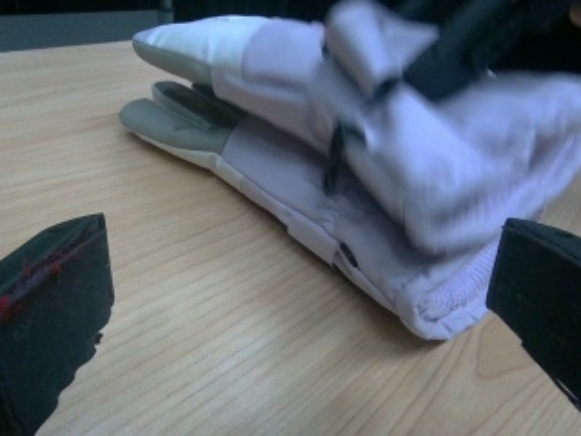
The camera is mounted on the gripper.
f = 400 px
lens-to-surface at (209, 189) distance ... 22.7 cm
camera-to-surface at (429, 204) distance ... 11.8 cm
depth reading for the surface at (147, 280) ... 16.6 cm
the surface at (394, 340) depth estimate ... 16.0 cm
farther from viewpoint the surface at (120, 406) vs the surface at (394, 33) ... The surface at (394, 33)
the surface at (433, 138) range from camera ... 12.5 cm
